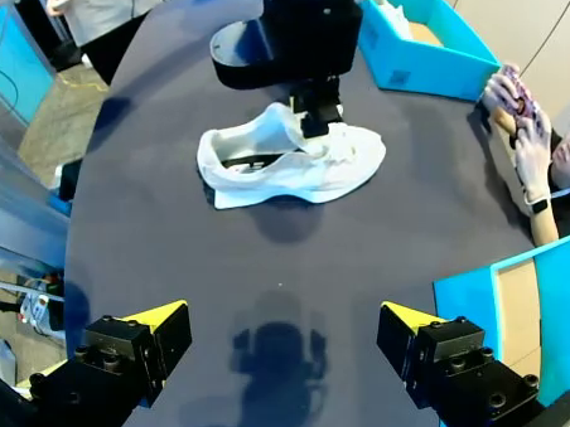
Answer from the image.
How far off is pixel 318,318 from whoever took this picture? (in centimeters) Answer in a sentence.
Pixel 318,318 lies at roughly 35.6 centimeters from the camera.
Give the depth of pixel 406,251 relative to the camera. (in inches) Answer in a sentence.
Pixel 406,251 is at a depth of 15.4 inches.
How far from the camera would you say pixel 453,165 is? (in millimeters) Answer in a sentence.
From the lens, pixel 453,165 is about 449 millimeters away.
